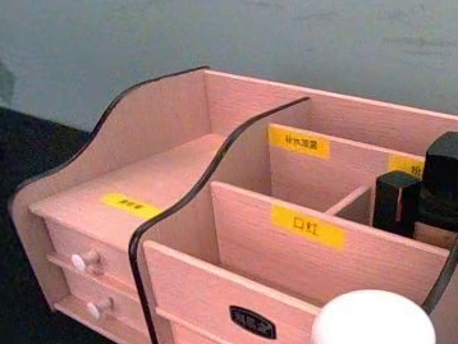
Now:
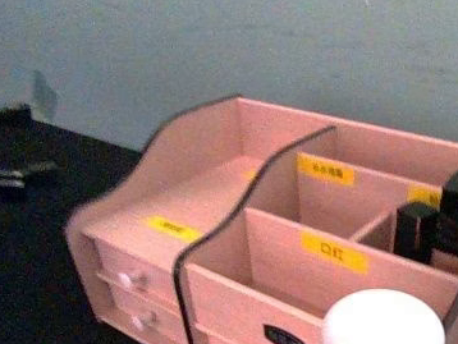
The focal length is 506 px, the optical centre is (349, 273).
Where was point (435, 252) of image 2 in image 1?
[419, 225]
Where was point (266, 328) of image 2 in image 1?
[233, 310]
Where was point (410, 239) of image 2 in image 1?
[390, 211]
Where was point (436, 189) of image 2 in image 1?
[419, 159]
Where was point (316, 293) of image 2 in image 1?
[288, 271]
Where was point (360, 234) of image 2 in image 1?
[336, 207]
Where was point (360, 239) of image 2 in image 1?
[336, 213]
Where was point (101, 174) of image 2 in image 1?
[61, 158]
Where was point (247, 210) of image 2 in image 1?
[213, 184]
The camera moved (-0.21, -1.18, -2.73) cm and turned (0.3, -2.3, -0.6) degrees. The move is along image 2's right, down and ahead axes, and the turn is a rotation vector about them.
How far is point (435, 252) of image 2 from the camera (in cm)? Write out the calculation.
Match in image 1: (419, 225)
Lens distortion: small
Corrected for the turn = (419, 225) rotated by (-0.3, 2.3, 0.6) degrees = (440, 228)
Shift in y = 228 - 252 = -24 px
Pixels from centre = 228 - 273 = -45 px
Depth = (focal length × move down - pixels from centre × move ahead) / shift = (506 × (-1.18) - (-45) × (-2.73)) / (-24) = (-597.08 - 122.85) / (-24) = -719.93 / (-24) = 30.0 cm
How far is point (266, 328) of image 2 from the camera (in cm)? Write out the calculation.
Match in image 1: (233, 310)
Lens distortion: small
Corrected for the turn = (233, 310) rotated by (-0.3, 2.3, 0.6) degrees = (254, 311)
Shift in y = 311 - 328 = -17 px
Pixels from centre = 311 - 273 = 38 px
Depth = (focal length × move down - pixels from centre × move ahead) / shift = (506 × (-1.18) - 38 × (-2.73)) / (-17) = (-597.08 - (-103.74)) / (-17) = -493.34 / (-17) = 29.0 cm
